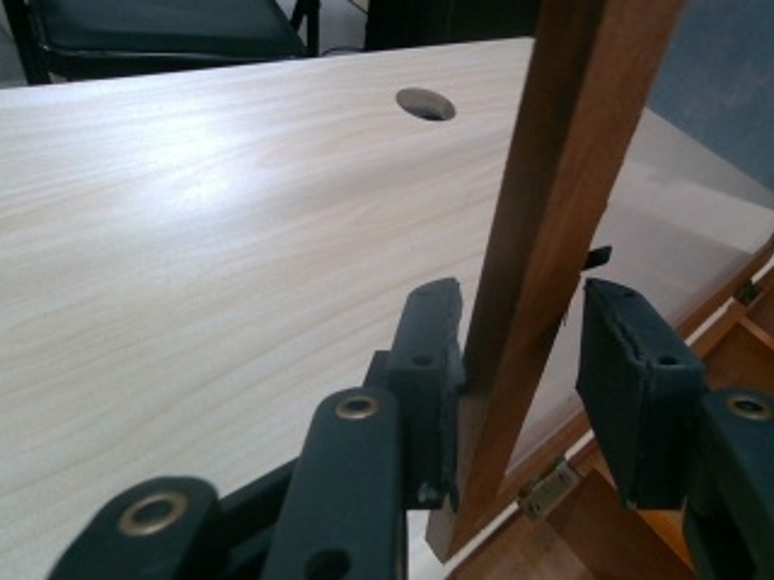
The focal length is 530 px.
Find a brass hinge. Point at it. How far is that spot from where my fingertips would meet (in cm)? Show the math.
Where the fingertips would meet: at (517, 320), depth: about 11.2 cm
Brass hinge: at (545, 491), depth: about 16.8 cm
Ahead = object depth - fingertip depth = 16.8 - 11.2 = 5.6 cm
Right of the fingertips: about 1.5 cm
Down from the fingertips: about 5.9 cm
Distance = sqrt(ahead^2 + right^2 + down^2) = sqrt(5.6^2 + 1.5^2 + 5.9^2) = 8.3 cm
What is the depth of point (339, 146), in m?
0.350
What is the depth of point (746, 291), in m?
0.274
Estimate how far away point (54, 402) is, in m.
0.192
